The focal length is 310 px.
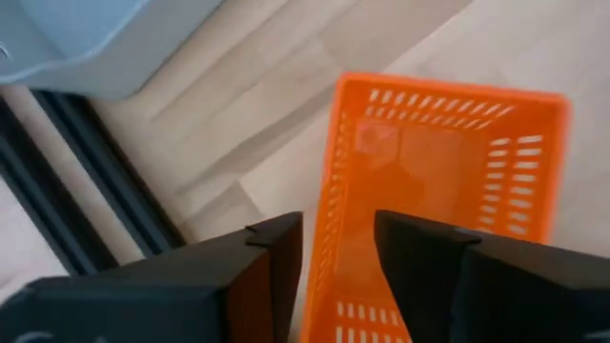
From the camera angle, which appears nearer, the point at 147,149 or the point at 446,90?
the point at 446,90

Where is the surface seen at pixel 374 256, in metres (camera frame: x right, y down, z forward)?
(0.045, 0.057, 0.210)

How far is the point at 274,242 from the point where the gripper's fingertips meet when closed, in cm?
4.6

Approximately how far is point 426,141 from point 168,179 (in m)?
0.181

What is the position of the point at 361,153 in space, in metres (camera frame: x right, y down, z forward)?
(0.037, -0.014, 0.210)

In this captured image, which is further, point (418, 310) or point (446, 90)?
point (446, 90)

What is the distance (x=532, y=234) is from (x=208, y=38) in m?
0.235

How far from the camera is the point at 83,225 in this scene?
8.28 inches

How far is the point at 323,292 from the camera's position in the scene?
18.7 centimetres

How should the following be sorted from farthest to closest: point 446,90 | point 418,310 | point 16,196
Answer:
point 16,196
point 446,90
point 418,310

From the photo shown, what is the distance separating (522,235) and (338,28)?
17.3 cm

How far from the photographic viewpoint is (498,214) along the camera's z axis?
18.3 cm

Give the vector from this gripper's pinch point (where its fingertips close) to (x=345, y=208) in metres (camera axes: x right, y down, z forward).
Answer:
(0.016, 0.004, 0.102)

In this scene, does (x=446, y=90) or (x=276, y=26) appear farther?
(x=276, y=26)

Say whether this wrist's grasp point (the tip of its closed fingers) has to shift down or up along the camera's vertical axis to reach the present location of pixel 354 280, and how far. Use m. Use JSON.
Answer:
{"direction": "down", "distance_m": 0.054}

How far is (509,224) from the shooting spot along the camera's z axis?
0.173 metres

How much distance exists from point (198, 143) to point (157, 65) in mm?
63

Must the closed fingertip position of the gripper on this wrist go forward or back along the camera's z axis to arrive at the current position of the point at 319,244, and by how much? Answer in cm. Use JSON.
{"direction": "forward", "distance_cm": 4.3}

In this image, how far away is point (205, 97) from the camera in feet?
0.717

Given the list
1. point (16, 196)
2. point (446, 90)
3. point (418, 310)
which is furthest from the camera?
point (16, 196)

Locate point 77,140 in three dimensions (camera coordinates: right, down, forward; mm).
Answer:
(-159, -23, 211)

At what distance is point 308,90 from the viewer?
21.7 centimetres

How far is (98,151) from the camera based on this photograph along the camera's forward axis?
209 mm

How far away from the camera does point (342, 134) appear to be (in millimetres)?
171

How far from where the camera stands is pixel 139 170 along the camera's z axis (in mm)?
218

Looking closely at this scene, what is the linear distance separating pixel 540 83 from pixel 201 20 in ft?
0.794

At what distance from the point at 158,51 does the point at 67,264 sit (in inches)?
6.10
